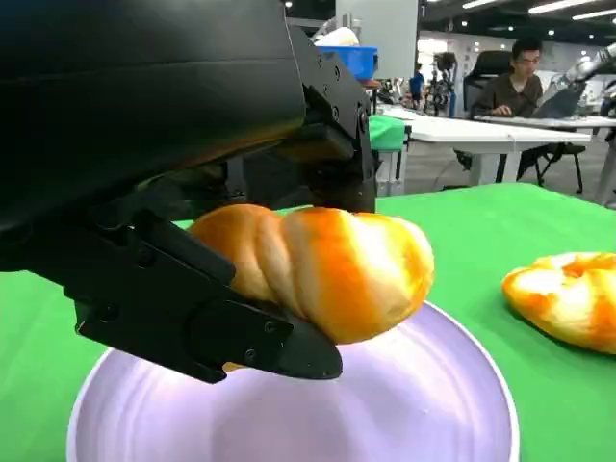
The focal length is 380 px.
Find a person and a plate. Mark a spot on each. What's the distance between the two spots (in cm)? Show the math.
Person: at (521, 83), depth: about 257.7 cm
Plate: at (413, 404), depth: about 19.2 cm
Difference across the image: about 177.3 cm
Depth difference = 257.7 - 19.2 = 238.5 cm
Distance = sqrt(difference across the image^2 + depth difference^2) = sqrt(177.3^2 + 238.5^2) = 297.2 cm
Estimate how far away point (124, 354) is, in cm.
19.7
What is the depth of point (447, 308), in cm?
28.5
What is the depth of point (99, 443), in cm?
15.4
